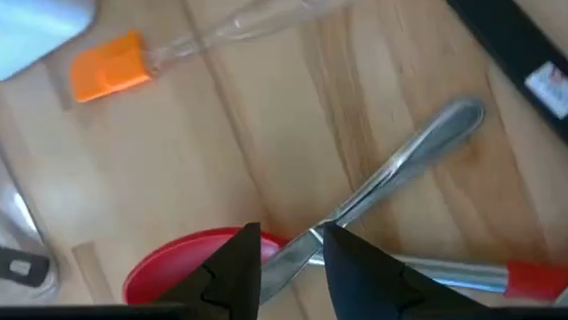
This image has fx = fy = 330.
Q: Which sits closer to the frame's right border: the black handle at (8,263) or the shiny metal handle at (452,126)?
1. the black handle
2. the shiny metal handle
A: 2
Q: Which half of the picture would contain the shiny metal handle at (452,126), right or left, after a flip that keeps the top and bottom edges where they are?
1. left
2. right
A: 1
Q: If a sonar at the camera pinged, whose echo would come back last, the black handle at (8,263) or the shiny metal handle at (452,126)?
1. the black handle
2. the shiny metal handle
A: 1
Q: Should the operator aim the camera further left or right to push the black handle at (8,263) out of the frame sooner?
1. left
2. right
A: 2
